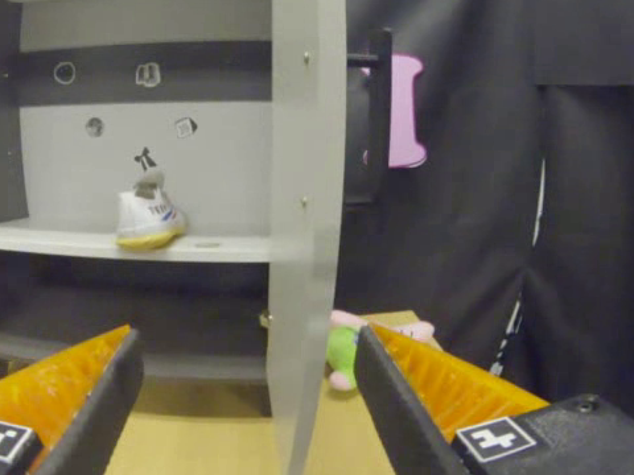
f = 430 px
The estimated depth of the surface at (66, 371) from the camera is 11 centimetres.
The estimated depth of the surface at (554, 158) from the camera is 100 centimetres.
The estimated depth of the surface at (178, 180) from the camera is 74 centimetres.
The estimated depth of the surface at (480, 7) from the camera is 91 centimetres.
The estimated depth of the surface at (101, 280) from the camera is 77 centimetres.
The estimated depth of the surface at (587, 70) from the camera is 80 centimetres.
